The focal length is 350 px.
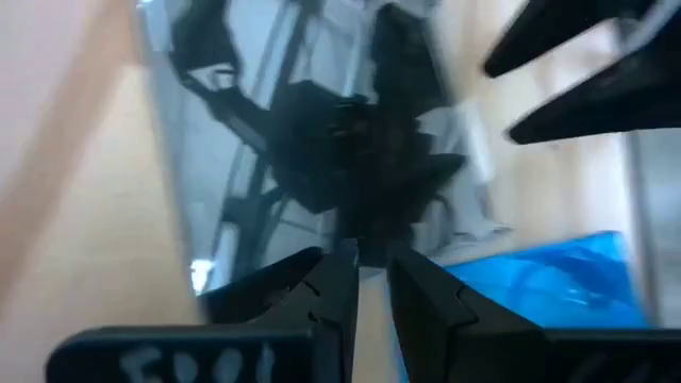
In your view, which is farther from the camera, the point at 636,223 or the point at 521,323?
the point at 636,223

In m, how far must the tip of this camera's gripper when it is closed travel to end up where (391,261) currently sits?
0.011

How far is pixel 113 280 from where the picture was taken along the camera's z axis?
0.100 meters

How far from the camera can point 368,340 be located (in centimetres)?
13.3

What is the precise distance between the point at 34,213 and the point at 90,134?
27 mm

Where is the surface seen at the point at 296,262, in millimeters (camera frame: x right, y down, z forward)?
(-18, 25, 129)

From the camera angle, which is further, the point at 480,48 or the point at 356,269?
the point at 480,48

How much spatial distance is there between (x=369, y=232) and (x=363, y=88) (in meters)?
0.071

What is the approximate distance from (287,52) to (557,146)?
0.196 metres

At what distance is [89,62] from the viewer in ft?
0.361

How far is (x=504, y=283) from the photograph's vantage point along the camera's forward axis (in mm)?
176

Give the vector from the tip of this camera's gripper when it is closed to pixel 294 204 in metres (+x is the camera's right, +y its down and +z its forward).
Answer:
(-0.029, -0.015, 0.025)

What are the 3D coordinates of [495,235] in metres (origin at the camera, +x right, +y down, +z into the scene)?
(0.082, 0.022, 0.185)

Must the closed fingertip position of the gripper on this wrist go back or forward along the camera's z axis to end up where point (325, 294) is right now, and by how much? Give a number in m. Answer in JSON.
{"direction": "back", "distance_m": 0.039}

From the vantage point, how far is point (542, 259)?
0.195m

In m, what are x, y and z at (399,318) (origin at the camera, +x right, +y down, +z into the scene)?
(0.015, 0.033, 0.091)

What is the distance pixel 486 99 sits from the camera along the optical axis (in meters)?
0.208

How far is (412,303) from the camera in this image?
80 mm

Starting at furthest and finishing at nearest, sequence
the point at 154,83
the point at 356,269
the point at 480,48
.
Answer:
the point at 480,48, the point at 154,83, the point at 356,269

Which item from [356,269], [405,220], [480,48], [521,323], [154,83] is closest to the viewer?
[521,323]

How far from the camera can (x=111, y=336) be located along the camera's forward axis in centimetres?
3.5

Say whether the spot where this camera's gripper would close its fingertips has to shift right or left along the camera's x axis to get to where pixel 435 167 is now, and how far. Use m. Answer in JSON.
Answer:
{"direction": "right", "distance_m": 0.038}

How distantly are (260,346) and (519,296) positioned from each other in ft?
0.583

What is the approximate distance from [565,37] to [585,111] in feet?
0.223

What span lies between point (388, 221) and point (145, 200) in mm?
98

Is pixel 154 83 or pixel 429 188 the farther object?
pixel 429 188

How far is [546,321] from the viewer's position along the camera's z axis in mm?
180
